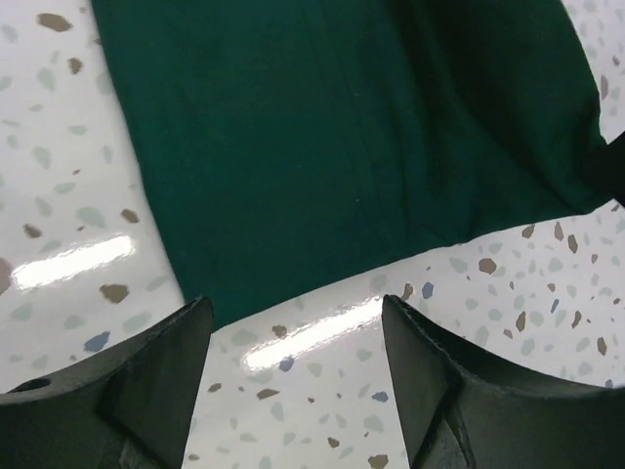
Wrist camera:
| the green cloth @ x=342, y=137 observed depth (centimeters) | 32.7 |
| farther from lens, the spot at pixel x=370, y=367 or the spot at pixel x=89, y=103 | spot at pixel x=370, y=367 |
| depth of the spot at pixel x=550, y=40 (centimeters) | 25.3 |
